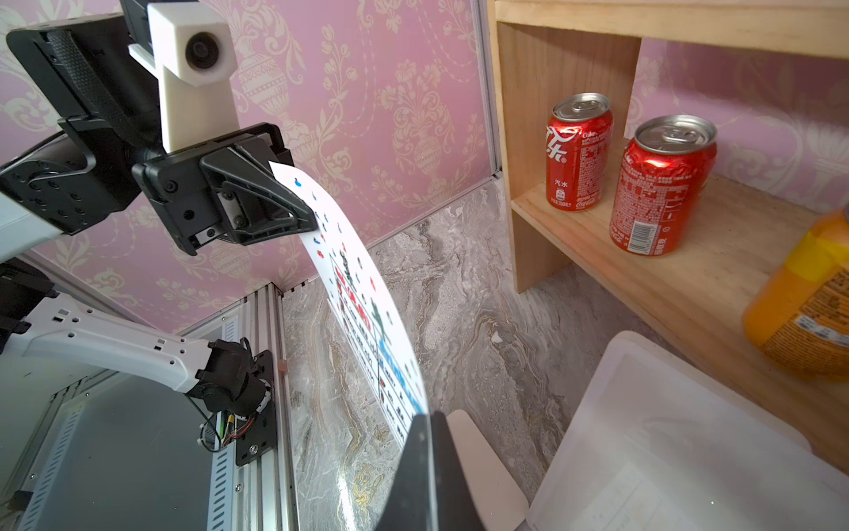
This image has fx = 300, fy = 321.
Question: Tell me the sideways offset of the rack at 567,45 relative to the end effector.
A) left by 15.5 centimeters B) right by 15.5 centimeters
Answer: B)

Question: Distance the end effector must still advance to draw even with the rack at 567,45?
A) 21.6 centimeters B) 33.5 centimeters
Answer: B)

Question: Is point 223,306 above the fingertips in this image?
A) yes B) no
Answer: A)

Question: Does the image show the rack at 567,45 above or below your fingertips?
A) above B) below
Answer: A)

